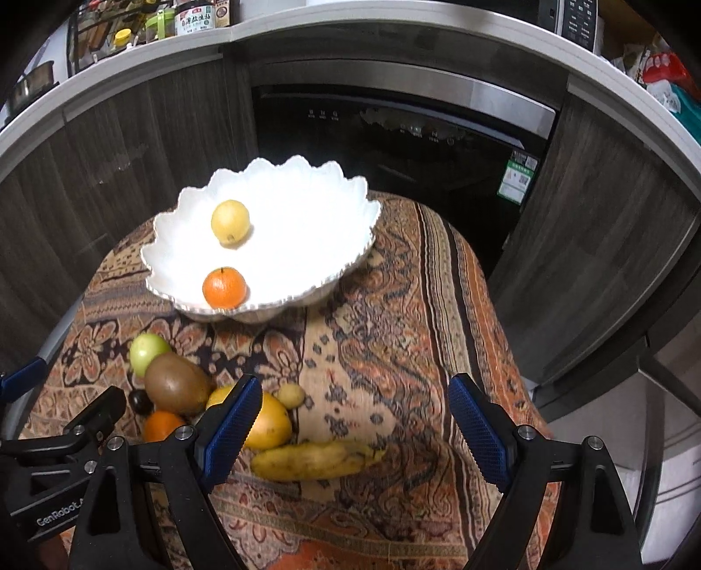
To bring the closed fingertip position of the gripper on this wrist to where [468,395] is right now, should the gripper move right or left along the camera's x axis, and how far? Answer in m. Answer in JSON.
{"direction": "right", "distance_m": 0.042}

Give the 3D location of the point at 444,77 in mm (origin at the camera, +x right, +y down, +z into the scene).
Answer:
(130, -327, 276)

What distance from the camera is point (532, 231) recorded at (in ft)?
1.247

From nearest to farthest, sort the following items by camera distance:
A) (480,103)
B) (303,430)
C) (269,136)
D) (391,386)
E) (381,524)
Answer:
(381,524) → (303,430) → (391,386) → (480,103) → (269,136)

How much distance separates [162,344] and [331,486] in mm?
199

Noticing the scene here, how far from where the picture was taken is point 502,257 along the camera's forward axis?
17.74 inches

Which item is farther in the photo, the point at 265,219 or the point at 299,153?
the point at 299,153

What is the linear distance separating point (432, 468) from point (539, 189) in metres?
0.411

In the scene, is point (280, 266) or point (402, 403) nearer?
point (402, 403)

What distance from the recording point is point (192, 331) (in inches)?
9.97

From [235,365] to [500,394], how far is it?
25.4 cm

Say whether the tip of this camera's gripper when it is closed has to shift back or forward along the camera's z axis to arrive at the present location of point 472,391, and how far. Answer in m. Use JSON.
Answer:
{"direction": "back", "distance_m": 0.036}

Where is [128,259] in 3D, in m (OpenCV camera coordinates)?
(-0.362, -0.068, 0.315)

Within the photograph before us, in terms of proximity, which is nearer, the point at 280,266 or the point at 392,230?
the point at 280,266

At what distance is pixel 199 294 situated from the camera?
0.873 ft

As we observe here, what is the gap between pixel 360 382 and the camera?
22.7cm

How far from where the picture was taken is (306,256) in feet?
1.037

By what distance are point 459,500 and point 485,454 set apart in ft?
0.474

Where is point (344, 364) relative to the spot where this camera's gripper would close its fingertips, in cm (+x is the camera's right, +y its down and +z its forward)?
(-1.1, 1.9, 10.8)

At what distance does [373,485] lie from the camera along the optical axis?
17.5 cm

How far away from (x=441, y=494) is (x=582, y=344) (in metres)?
0.552

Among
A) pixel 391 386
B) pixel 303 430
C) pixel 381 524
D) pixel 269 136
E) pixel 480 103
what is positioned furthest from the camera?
pixel 269 136

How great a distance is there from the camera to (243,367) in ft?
0.756

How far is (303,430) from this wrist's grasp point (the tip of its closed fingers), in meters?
0.109

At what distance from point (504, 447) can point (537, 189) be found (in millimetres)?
421

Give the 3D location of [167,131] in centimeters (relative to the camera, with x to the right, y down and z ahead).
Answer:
(-37.2, -33.9, 35.7)

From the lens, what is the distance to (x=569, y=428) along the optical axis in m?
0.482
